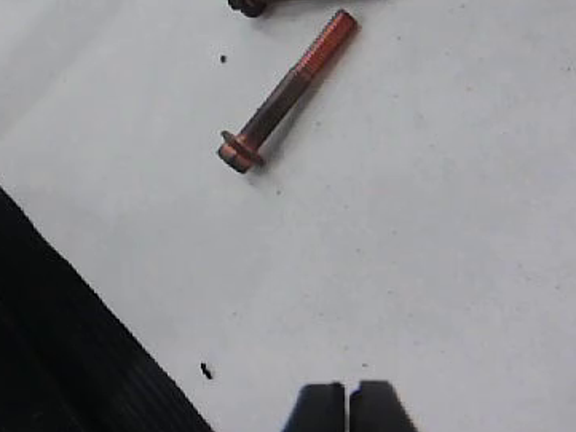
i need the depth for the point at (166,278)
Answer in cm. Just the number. 32.8
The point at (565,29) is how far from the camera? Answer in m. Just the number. 0.245
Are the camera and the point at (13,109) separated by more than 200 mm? yes
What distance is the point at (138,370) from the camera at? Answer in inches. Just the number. 12.7
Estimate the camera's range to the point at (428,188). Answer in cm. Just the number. 26.1
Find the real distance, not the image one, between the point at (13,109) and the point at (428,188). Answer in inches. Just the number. 10.4
